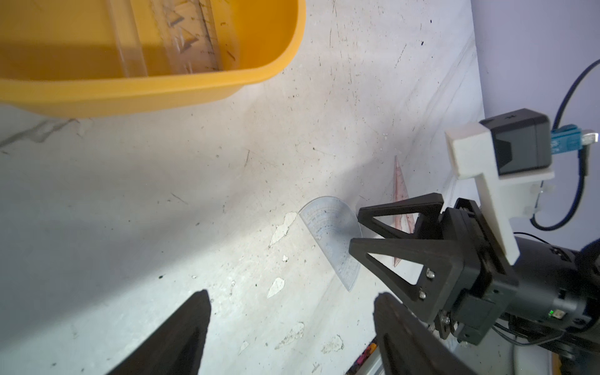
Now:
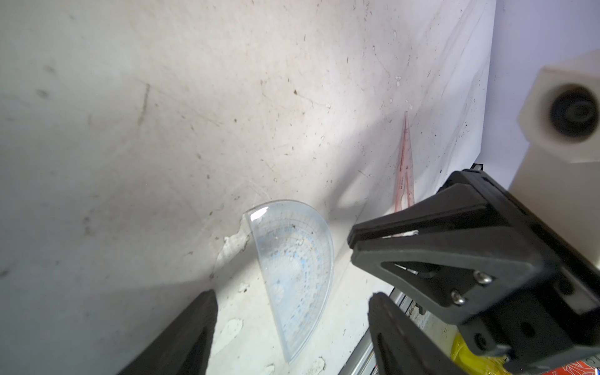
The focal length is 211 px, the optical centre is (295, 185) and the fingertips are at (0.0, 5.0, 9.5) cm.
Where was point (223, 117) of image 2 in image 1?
[277, 163]
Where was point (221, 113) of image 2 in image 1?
[276, 161]
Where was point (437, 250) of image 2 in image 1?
[396, 246]
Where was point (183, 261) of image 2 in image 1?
[256, 234]
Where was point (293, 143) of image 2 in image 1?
[313, 176]
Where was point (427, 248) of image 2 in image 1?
[390, 245]
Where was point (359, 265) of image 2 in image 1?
[352, 254]
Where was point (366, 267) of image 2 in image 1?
[356, 255]
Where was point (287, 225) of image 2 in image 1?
[311, 224]
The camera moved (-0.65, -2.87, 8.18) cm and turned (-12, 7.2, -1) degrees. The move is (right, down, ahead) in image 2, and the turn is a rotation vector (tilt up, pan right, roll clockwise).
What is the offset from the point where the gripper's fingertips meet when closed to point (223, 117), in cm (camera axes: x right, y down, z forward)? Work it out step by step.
Same point in image 1: (277, 163)
Lens distortion: small
Without the rotation = (277, 163) rotated by (12, -7.2, 1) degrees = (249, 115)
Shift in x = 249 − 223 = 26 px
Pixels from centre = 249 − 295 = -46 px
Depth = (focal length × move right − pixels from centre × move ahead) ÷ shift = (211 × (-0.65) − (-46) × 8.18) ÷ 26 = (-137.15 − (-376.28)) ÷ 26 = 239.13 ÷ 26 = 9.2 cm
Right of the camera ≈ -3.2 cm
Down from the camera ≈ -2.7 cm
Offset = (right, down, depth) − fingertips = (-3.2, -2.7, 9.2) − (0.0, 5.0, 9.5) = (-3.2, -7.7, -0.3) cm
Between the fingers? no
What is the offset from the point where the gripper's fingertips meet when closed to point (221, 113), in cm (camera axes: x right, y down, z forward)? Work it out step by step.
Same point in image 1: (276, 161)
Lens distortion: small
Without the rotation = (276, 161) rotated by (12, -7.2, 1) degrees = (248, 113)
Shift in x = 248 − 221 = 27 px
Pixels from centre = 248 − 295 = -47 px
Depth = (focal length × move right − pixels from centre × move ahead) ÷ shift = (211 × (-0.65) − (-47) × 8.18) ÷ 27 = (-137.15 − (-384.46)) ÷ 27 = 247.31 ÷ 27 = 9.2 cm
Right of the camera ≈ -3.2 cm
Down from the camera ≈ -2.9 cm
Offset = (right, down, depth) − fingertips = (-3.2, -2.9, 9.2) − (0.0, 5.0, 9.5) = (-3.2, -7.9, -0.3) cm
Between the fingers? no
